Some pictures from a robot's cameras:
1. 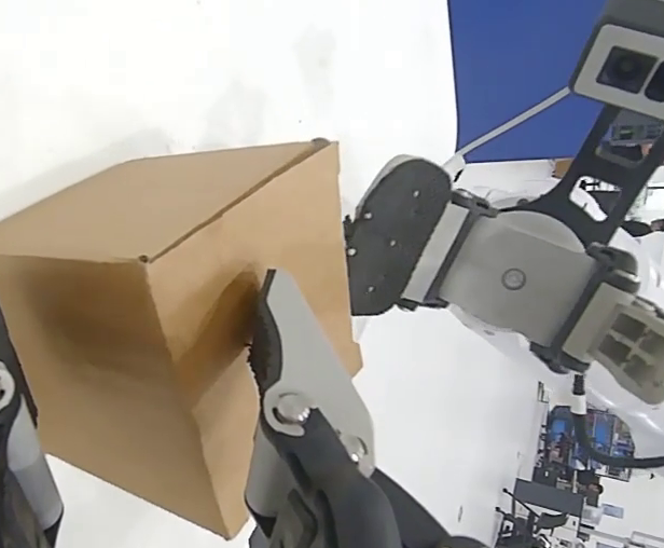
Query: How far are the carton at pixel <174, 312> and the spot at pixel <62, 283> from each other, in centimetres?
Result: 2.9 cm
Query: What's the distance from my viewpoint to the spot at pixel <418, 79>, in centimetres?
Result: 49.8 cm
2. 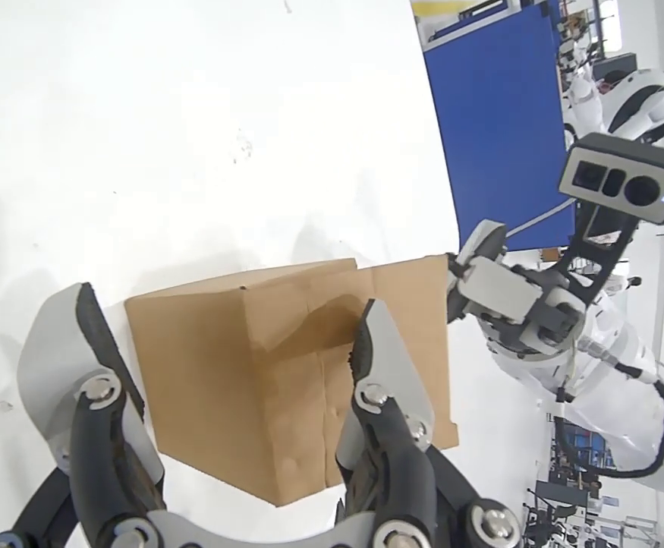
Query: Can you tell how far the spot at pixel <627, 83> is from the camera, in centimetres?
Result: 207.7 cm
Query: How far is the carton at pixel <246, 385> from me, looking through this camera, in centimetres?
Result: 11.6 cm
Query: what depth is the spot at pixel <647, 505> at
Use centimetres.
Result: 580.0 cm
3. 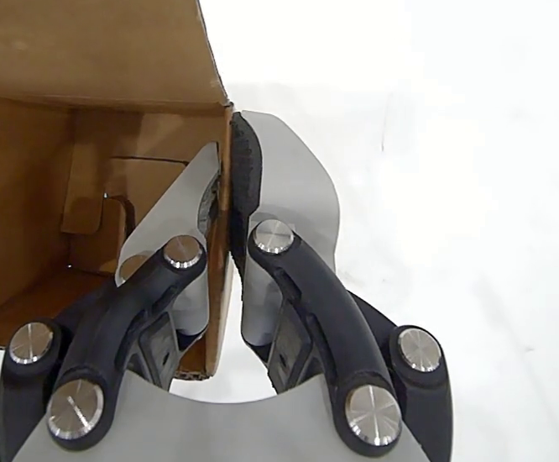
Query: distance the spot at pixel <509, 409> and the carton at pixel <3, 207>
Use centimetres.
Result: 25.8 cm
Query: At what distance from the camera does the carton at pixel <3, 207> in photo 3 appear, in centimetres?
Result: 15.5 cm
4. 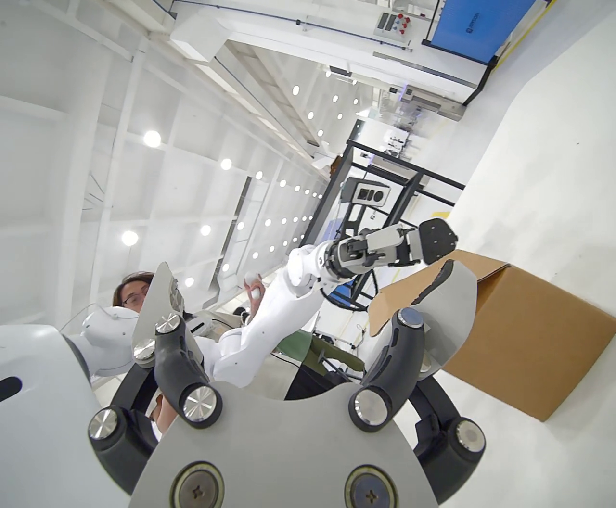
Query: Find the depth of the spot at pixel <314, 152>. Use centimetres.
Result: 541.5 cm
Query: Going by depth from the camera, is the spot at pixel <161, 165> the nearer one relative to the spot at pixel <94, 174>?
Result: no
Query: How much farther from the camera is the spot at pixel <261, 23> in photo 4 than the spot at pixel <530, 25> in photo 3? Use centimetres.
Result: 242.1 cm
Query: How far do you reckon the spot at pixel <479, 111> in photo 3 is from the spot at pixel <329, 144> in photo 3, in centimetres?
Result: 7.8 cm
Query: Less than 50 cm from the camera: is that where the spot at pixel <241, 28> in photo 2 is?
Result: yes
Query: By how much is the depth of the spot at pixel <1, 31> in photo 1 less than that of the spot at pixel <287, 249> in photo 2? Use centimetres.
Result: 12.6 cm
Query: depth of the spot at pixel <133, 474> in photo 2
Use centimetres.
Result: 6.3 cm
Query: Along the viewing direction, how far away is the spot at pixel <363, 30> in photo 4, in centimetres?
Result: 260.5 cm
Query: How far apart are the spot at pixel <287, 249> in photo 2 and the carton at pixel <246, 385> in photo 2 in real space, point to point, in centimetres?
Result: 15.9 cm
